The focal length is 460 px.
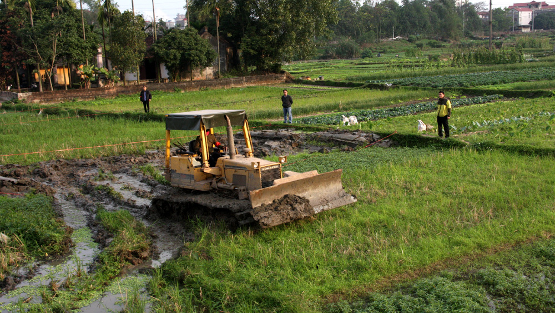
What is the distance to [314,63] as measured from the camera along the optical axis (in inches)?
2662

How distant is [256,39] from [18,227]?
111ft

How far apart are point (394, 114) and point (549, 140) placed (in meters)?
8.60

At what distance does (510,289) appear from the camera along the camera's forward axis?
220 inches

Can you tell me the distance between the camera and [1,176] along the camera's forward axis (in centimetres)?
1214

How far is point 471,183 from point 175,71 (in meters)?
33.2

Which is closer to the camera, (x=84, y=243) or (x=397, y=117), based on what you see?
(x=84, y=243)

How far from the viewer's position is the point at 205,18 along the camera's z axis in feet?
163

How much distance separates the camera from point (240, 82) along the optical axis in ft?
124

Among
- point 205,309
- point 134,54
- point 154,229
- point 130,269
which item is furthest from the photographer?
point 134,54

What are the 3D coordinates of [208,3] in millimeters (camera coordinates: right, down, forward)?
(-5981, -13210, 40062)

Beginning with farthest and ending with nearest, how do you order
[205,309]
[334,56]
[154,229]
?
[334,56]
[154,229]
[205,309]

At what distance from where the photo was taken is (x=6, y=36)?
31.5 metres

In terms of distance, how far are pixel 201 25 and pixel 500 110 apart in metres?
31.7

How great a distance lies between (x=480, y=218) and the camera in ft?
25.0

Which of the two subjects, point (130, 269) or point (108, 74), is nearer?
point (130, 269)

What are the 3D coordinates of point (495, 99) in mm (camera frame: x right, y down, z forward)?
(11670, -3025, 24734)

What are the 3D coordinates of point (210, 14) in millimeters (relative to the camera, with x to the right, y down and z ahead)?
(-5910, -12556, 40906)

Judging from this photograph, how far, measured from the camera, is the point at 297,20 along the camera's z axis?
3950 centimetres

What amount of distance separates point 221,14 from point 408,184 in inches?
1401

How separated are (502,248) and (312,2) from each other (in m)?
37.0

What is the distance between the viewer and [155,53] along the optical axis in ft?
123

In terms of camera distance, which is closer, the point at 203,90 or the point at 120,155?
the point at 120,155
